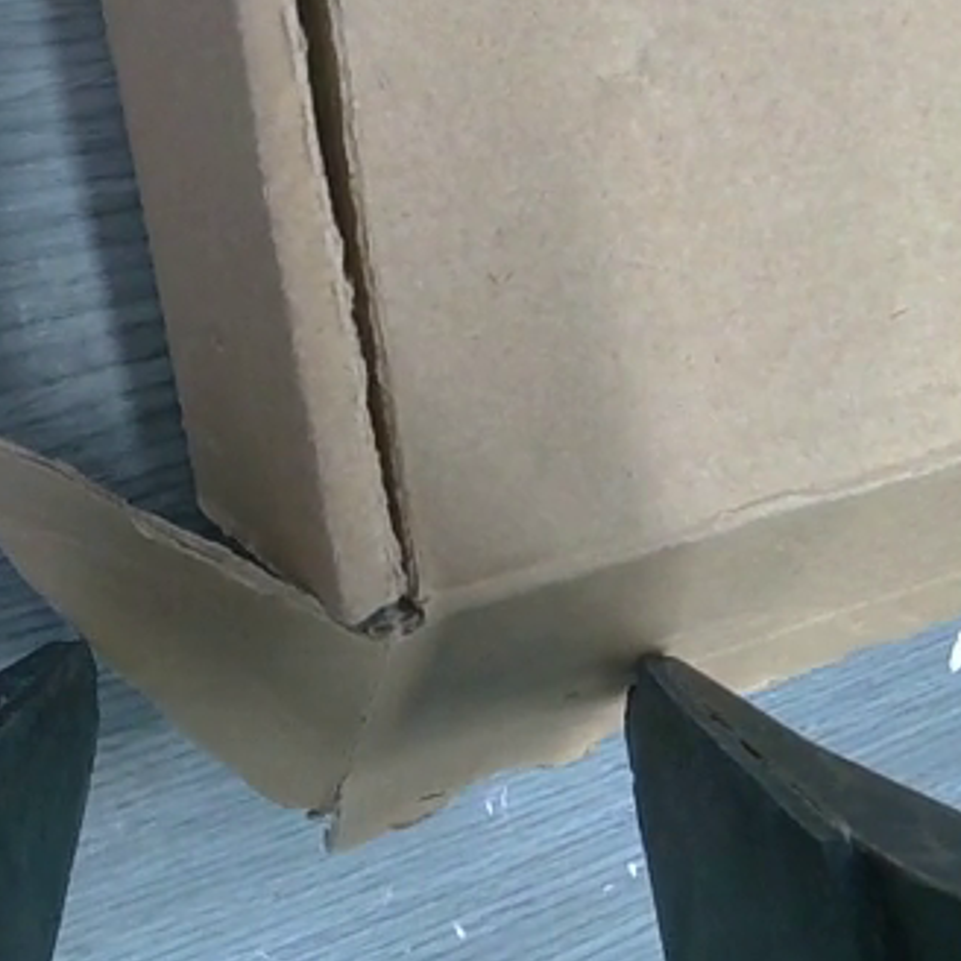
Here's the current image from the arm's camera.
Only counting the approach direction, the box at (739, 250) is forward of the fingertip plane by 0.7 cm.
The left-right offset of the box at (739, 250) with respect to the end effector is 3.7 cm to the right.
